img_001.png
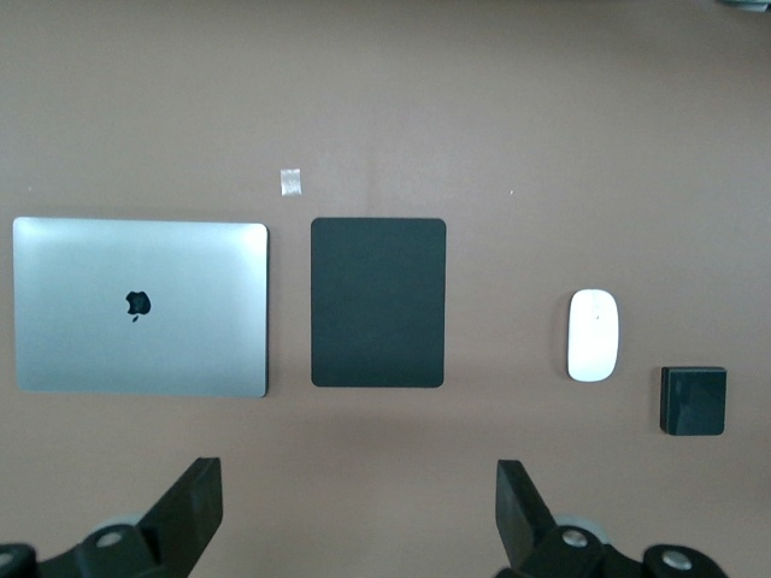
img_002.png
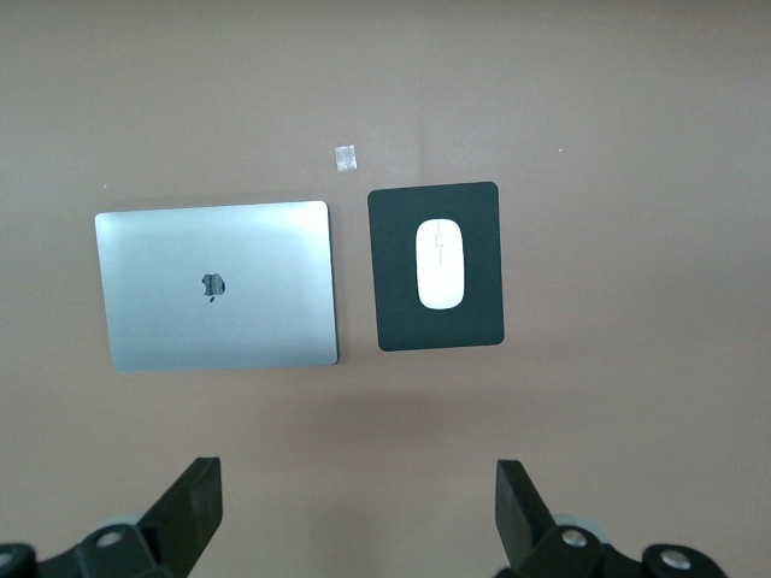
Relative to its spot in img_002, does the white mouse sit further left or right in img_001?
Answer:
right
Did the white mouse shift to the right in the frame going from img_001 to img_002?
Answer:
no
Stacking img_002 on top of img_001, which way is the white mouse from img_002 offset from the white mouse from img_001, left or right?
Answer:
left
